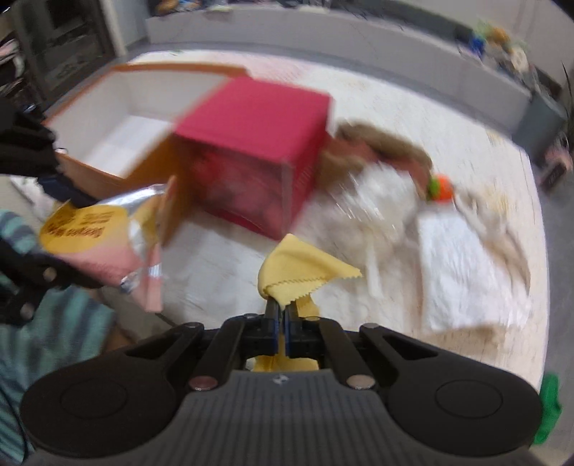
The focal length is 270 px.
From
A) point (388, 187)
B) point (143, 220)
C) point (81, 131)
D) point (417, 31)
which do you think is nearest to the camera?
point (143, 220)

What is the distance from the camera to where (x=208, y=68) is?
11.14 inches

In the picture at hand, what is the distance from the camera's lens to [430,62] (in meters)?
1.09

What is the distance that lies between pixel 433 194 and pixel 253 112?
22.5 cm

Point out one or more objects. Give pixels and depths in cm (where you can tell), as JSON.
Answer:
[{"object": "red-lidded clear box", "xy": [258, 143]}, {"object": "brown plush toy", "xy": [380, 143], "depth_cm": 24.6}, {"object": "yellow cloth", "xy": [301, 267]}, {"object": "folded white towel", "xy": [463, 265]}]

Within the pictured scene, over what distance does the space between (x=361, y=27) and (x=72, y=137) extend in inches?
60.77

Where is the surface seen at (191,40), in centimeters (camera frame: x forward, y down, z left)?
(163.4, -164.0, 76.8)

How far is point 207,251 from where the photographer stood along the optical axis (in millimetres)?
272

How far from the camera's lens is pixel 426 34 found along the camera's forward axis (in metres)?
1.08

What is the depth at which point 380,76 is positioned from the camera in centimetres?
124.8

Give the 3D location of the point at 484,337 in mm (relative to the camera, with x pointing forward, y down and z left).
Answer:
(218, 104, -216)

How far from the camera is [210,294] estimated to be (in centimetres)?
24.9

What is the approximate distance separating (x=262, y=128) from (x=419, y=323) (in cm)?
22.8

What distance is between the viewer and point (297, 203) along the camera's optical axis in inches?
10.28

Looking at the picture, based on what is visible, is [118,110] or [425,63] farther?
[425,63]

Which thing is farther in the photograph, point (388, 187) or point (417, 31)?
point (417, 31)

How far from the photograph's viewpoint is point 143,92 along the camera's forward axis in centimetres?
36.0

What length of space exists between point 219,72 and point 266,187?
0.622 ft
